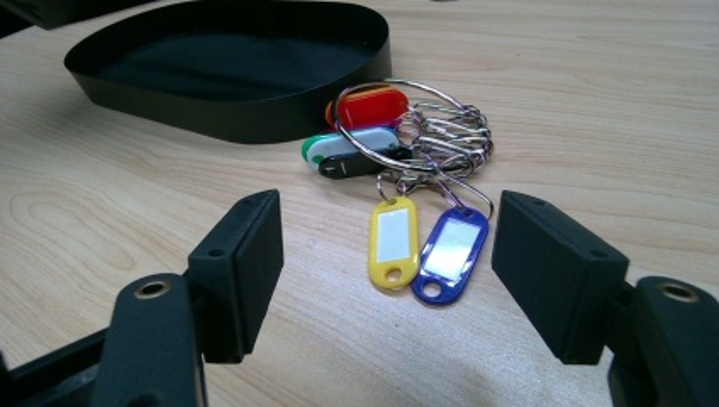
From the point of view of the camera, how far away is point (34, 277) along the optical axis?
177 mm

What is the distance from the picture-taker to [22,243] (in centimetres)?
19.5

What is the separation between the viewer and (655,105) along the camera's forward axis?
0.679 feet

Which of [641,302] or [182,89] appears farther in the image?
[182,89]

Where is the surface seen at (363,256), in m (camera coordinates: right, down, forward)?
(0.002, 0.023, 0.159)

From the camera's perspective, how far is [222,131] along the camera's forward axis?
0.232 metres

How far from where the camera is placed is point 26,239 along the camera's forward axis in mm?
197

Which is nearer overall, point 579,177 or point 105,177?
point 579,177

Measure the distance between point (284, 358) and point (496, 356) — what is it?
7.4 centimetres

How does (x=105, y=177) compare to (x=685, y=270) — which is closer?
(x=685, y=270)

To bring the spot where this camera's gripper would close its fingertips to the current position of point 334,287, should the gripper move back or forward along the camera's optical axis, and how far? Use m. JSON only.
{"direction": "forward", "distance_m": 0.038}

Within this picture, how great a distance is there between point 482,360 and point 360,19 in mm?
265

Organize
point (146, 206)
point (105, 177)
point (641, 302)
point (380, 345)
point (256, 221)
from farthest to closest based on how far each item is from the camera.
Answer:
point (105, 177)
point (146, 206)
point (380, 345)
point (256, 221)
point (641, 302)

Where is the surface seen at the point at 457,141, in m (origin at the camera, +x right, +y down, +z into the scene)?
(0.051, -0.032, 0.191)

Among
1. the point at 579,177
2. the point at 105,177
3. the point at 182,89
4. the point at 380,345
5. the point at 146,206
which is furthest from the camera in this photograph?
the point at 182,89

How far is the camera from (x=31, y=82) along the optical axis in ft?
1.148

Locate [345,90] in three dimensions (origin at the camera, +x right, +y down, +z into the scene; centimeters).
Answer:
(-0.8, -6.4, 20.9)

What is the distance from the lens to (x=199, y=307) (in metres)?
0.065

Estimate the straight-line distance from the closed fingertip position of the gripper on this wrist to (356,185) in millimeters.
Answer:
81

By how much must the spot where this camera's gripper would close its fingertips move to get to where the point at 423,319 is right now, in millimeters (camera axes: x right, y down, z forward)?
(15, 36, 24)

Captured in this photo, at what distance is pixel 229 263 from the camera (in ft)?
0.218

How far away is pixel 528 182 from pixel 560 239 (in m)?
0.112

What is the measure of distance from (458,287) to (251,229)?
0.089 m

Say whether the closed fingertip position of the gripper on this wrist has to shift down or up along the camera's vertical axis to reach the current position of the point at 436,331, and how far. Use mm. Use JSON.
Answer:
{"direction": "down", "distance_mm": 40}

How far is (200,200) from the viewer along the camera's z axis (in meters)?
0.200

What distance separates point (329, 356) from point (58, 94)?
35.5 centimetres

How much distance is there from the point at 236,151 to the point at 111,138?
10.6 cm
